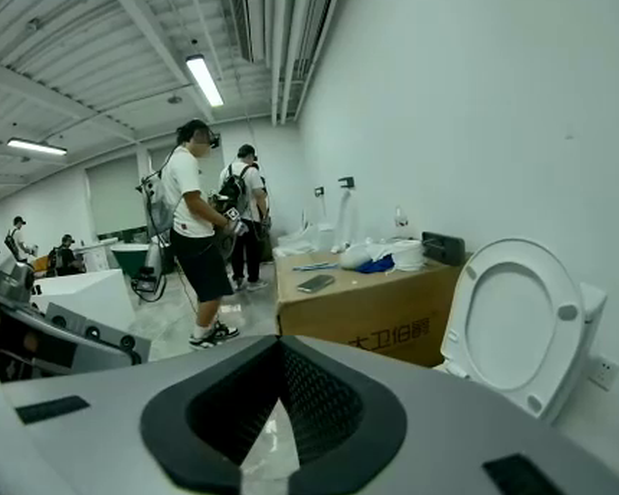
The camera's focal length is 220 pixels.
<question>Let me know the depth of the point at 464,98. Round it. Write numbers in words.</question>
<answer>Sixty-six centimetres.</answer>
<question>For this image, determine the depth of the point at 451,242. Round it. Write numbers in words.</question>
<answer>Seventy-nine centimetres.</answer>
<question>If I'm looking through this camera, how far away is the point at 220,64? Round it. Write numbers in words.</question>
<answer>Two hundred ten centimetres.</answer>
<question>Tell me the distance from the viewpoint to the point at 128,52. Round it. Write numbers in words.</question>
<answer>One hundred thirty-two centimetres.</answer>
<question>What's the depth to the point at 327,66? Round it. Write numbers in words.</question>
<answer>One hundred ninety-two centimetres.</answer>
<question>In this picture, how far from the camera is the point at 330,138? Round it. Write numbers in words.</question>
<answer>Two hundred thirty-seven centimetres.</answer>
